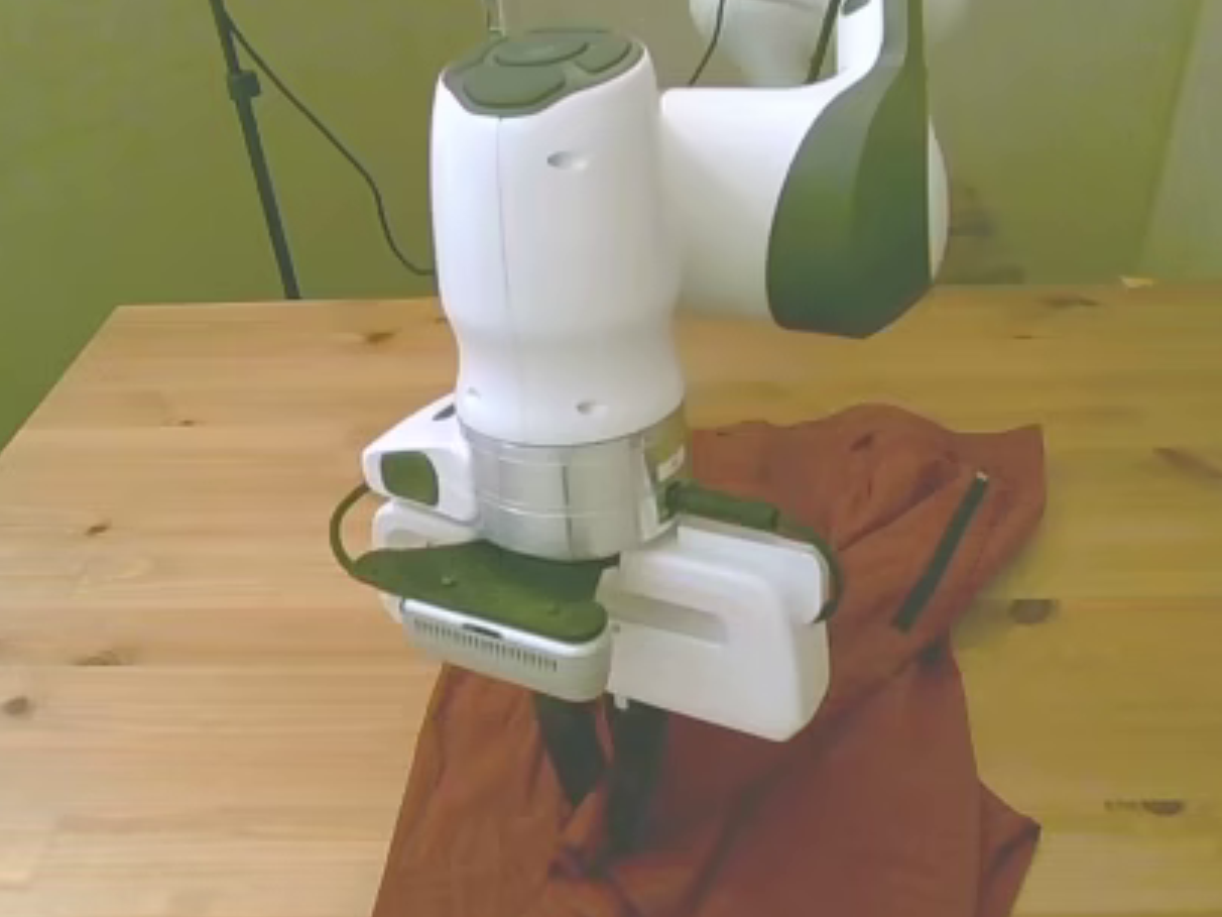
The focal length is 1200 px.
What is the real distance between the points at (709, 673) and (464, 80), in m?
0.23
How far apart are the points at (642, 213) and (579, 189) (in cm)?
2.6
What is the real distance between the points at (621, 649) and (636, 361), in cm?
12.4
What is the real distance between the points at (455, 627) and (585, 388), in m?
0.16
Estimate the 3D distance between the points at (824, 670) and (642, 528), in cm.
9.3
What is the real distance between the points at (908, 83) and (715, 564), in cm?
20.1
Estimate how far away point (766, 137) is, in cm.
45.0
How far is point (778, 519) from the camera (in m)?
0.43
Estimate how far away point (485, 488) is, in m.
0.44
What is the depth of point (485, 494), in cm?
44.2
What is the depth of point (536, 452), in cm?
42.0
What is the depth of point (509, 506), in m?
0.43
